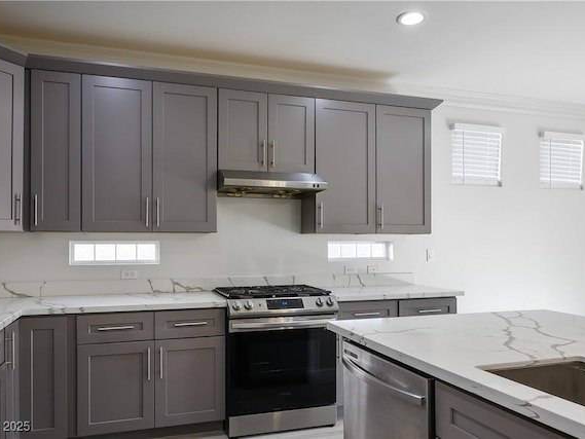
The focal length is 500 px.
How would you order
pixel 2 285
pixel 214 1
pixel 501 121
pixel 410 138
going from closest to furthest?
pixel 214 1 → pixel 2 285 → pixel 410 138 → pixel 501 121

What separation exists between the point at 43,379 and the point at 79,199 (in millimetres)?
1100

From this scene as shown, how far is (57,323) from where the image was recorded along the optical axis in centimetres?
294

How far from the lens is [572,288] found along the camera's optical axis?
199 inches

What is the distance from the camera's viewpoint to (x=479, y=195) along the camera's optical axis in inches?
185

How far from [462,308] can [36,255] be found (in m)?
3.56

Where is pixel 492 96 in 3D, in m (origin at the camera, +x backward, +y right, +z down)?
(-4.68, 1.88, -1.15)

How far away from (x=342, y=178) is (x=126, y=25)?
1824 millimetres

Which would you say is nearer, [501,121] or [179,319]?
[179,319]

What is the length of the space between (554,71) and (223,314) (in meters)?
3.26

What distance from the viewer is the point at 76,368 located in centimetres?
299

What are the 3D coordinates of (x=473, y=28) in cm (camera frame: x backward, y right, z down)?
(-320, 116, -122)

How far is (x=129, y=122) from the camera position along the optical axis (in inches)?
132

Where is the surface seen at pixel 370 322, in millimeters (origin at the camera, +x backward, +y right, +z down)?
(-2240, 349, 459)

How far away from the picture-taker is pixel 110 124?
131 inches

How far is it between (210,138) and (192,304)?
3.81ft

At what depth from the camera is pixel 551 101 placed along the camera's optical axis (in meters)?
4.91

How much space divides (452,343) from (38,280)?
286 centimetres

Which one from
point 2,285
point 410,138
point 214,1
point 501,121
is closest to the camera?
point 214,1

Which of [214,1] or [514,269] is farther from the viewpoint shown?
[514,269]

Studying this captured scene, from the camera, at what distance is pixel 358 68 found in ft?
13.1

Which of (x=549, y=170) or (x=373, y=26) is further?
(x=549, y=170)

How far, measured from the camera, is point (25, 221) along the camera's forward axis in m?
3.15
